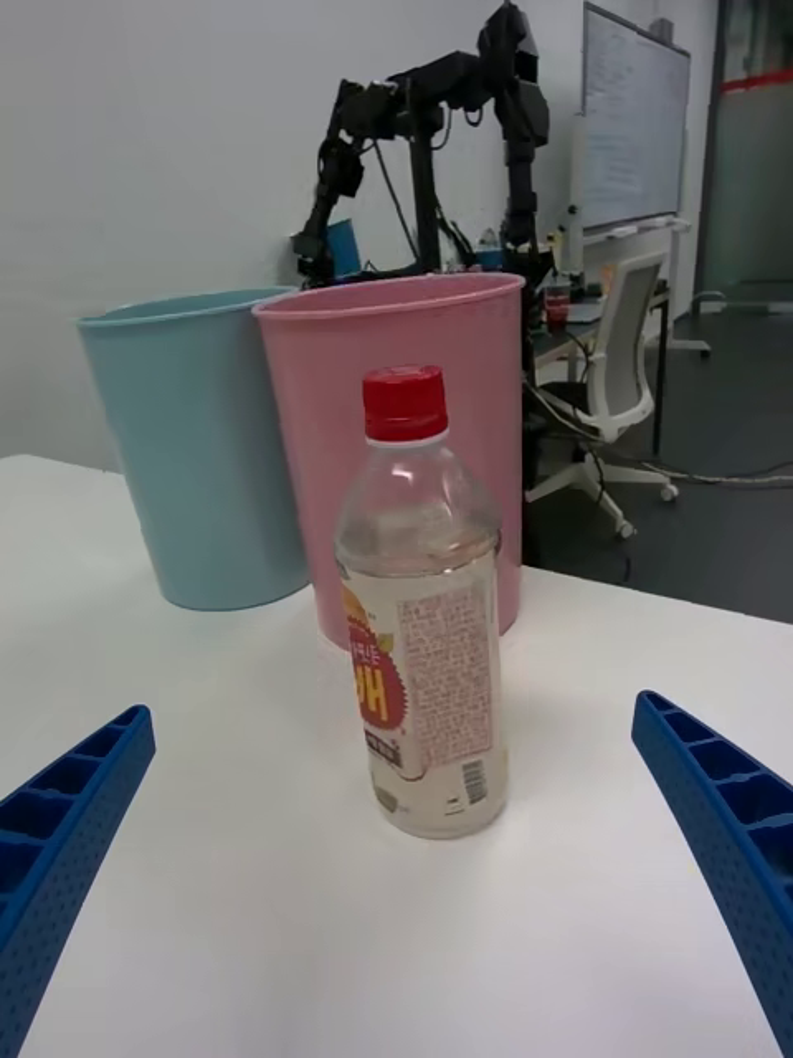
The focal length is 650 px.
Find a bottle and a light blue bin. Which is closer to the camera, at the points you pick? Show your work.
Bottle: at (417, 552), depth ≈ 23.8 cm
Light blue bin: at (190, 409), depth ≈ 43.0 cm
Comparison: 23.8 < 43.0
Closer to the camera: bottle
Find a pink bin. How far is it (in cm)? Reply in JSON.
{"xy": [318, 357], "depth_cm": 33.9}
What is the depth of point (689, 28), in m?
4.682
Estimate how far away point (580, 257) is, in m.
2.985
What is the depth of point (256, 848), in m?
0.301
